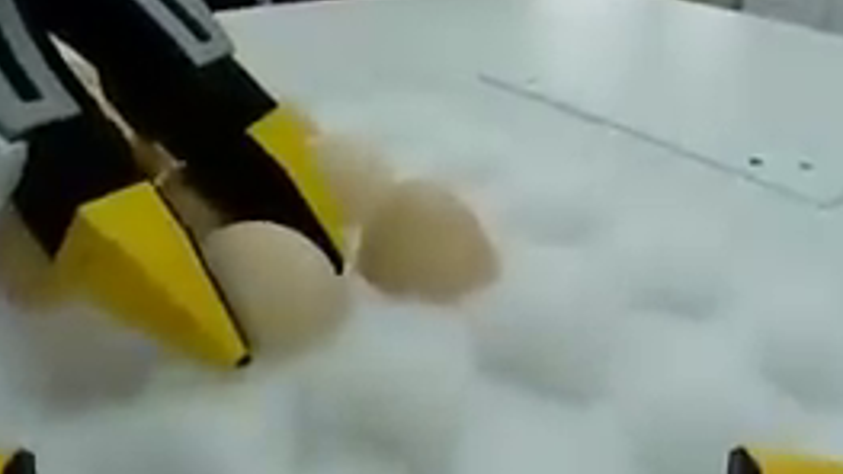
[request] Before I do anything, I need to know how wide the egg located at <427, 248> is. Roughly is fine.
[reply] 4 cm
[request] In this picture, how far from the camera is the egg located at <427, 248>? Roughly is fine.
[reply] 19 cm
